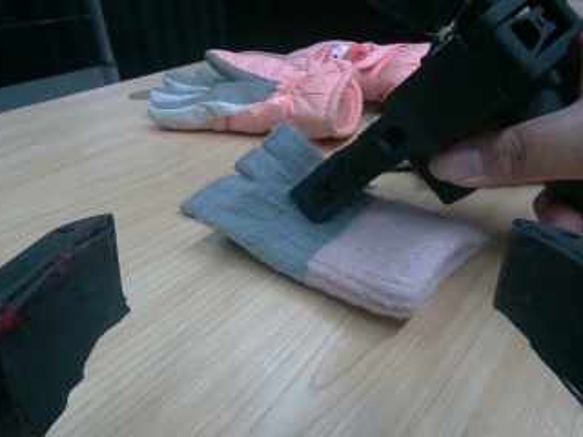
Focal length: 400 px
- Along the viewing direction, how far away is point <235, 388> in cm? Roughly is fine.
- ~14 centimeters.
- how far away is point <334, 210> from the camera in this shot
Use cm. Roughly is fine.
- ~20 centimeters.
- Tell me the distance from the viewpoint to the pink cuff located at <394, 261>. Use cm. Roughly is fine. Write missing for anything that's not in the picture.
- ~18 centimeters.
